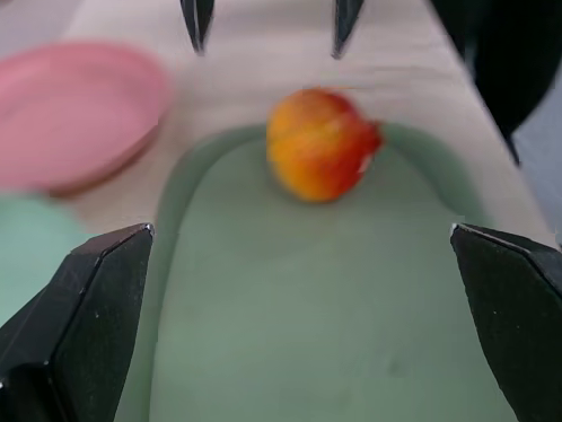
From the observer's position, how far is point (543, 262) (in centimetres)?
7.5

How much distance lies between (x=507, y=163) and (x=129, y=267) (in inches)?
11.56

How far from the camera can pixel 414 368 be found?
214 mm

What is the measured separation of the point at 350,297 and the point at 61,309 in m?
0.194

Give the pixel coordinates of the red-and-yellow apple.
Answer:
[321,142]

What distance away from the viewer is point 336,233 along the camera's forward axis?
0.272 meters

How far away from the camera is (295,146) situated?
25.9cm

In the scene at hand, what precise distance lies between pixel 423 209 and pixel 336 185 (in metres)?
0.058

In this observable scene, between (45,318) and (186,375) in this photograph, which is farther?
(186,375)

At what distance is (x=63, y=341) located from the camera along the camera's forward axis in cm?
6.0

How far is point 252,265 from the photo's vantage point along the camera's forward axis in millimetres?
259

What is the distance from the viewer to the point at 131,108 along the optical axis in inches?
14.13

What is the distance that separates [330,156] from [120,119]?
0.187 metres

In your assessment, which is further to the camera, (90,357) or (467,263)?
(467,263)

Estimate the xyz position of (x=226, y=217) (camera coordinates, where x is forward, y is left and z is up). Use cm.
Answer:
(28.3, 3.5, -0.4)

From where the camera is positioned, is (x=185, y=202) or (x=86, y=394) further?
(x=185, y=202)

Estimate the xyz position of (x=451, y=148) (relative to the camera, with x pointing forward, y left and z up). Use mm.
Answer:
(322, -122, 45)

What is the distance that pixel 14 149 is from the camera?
1.102ft
